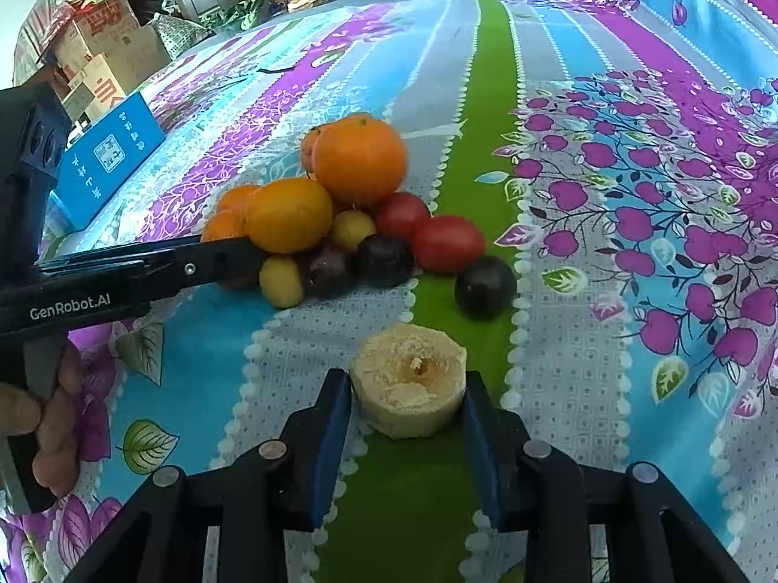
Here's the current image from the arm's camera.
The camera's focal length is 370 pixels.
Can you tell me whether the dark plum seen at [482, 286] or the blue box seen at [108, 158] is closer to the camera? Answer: dark plum
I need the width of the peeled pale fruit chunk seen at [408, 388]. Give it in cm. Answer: 3.4
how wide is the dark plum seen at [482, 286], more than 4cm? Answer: No
